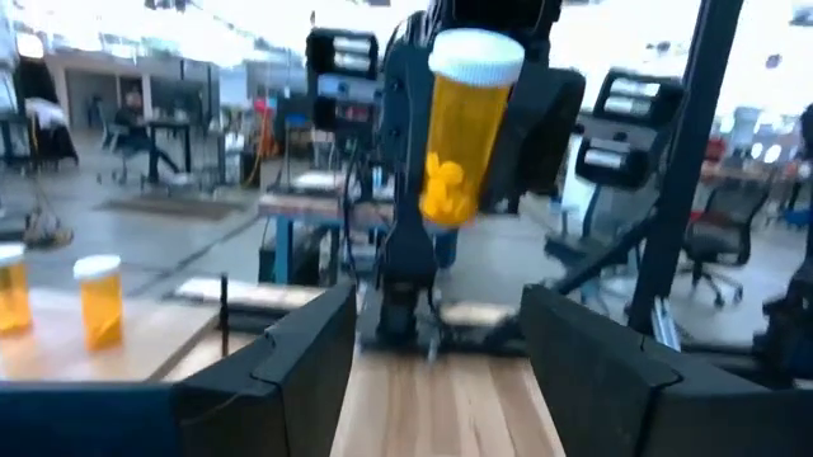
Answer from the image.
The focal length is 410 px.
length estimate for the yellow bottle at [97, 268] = 6.8 centimeters
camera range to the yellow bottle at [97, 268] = 28.7 centimeters
